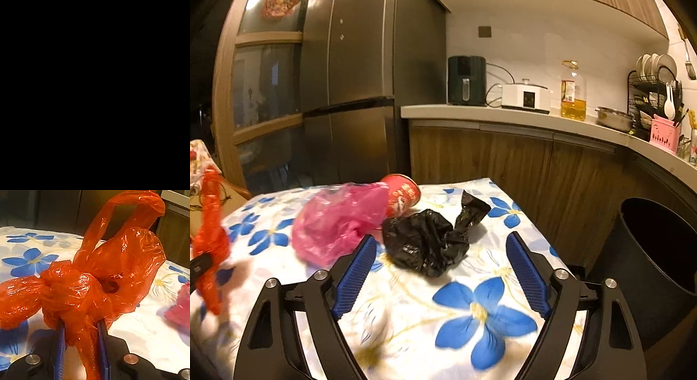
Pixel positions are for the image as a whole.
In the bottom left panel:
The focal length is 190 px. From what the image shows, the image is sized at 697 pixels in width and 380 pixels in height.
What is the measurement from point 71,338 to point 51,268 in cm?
5.0

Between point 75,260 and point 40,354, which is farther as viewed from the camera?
point 75,260

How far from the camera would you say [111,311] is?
11.5 centimetres

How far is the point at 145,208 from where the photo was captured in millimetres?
117

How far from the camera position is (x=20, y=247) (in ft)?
1.06

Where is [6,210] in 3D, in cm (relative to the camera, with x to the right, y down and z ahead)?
(-55.4, -46.6, 102.4)

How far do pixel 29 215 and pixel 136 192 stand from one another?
4.063 feet

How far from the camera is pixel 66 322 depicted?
11.0 centimetres

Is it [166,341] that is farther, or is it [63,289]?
[166,341]

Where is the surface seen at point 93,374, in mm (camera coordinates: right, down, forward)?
(0, 53, 103)

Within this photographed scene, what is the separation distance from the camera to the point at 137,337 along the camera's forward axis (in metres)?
0.20

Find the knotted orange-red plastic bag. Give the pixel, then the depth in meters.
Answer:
[82,286], 0.115 meters

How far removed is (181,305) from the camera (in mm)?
211

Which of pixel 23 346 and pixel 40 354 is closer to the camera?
pixel 40 354

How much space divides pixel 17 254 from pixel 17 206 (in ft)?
3.19

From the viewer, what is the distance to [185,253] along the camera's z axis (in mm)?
816

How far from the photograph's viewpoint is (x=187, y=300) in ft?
0.68

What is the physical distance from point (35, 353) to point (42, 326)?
9.8 cm
